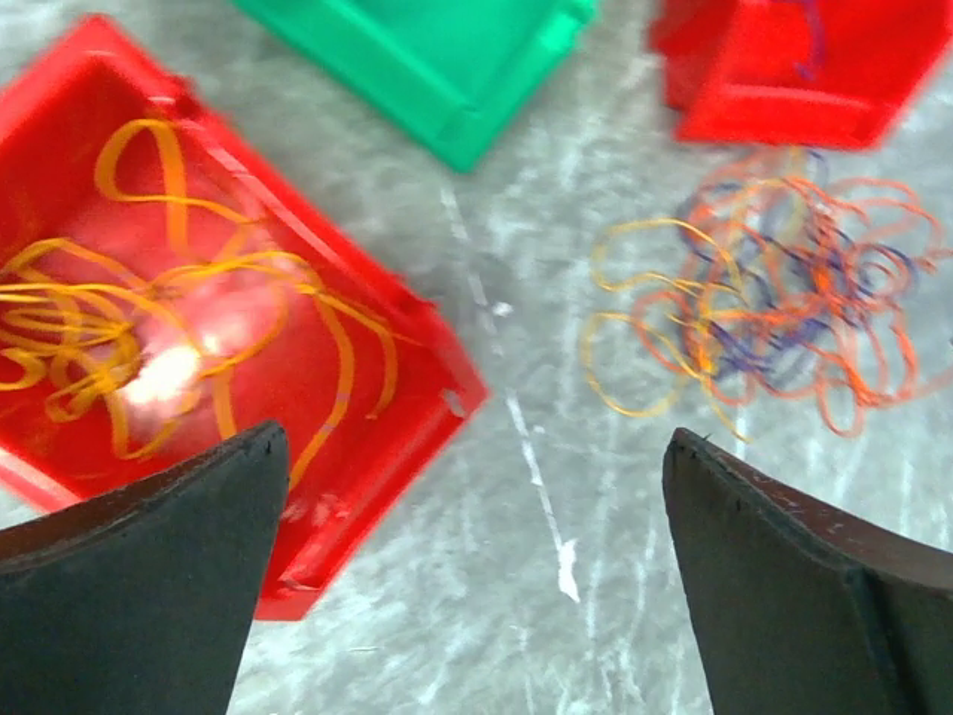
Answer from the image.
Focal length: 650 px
Pretend the robot grabs the red tray seen at (x=0, y=192) and brings it to the small red bin seen at (x=789, y=70). Does the gripper carry it left or right in the frame? right
The small red bin seen at (x=789, y=70) doesn't move, so does the red tray seen at (x=0, y=192) have to travel farther from the camera or closer to the camera to get to it? farther
Vertically in the frame, which direction is the red tray seen at (x=0, y=192) from the small red bin seen at (x=789, y=70): down or up? down
